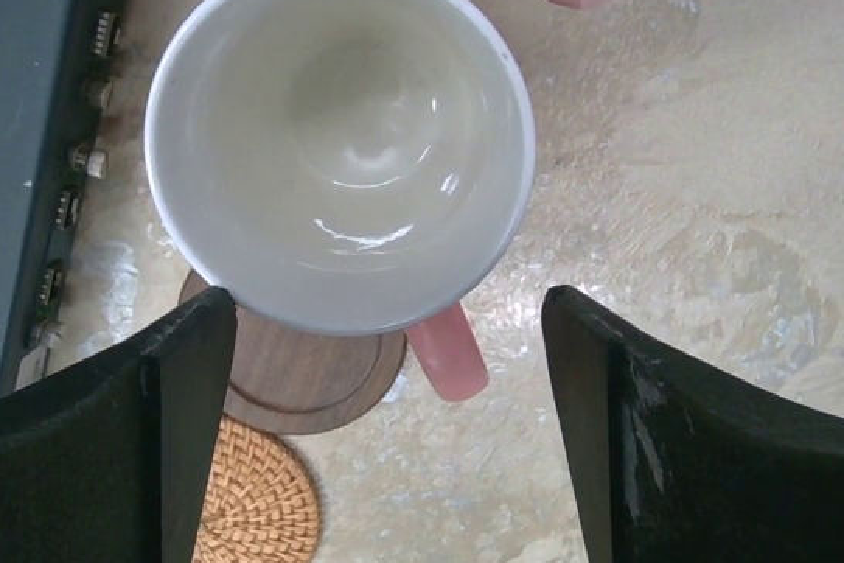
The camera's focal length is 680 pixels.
[INFO] tool tip to the brown coaster at (308, 381) along axis: 38 mm
[INFO] sideways move to the brown coaster at (308, 381): left 33 mm
